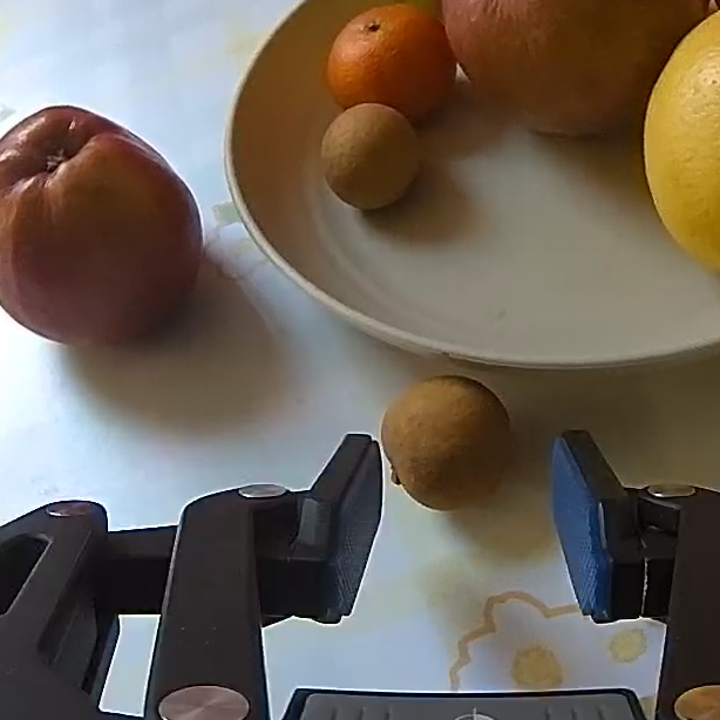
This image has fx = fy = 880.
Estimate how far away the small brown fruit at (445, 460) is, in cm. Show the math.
Actual span ≈ 2.8 cm
Edge pixels: (445, 375), (445, 509)
Span in the image = 509 - 375 = 134 px
Distance = focal length × actual span / span in the image = 880 × 2.8 / 134 = 18.4 cm
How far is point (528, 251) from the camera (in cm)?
22.1
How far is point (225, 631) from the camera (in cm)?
6.5
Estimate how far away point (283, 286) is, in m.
0.23
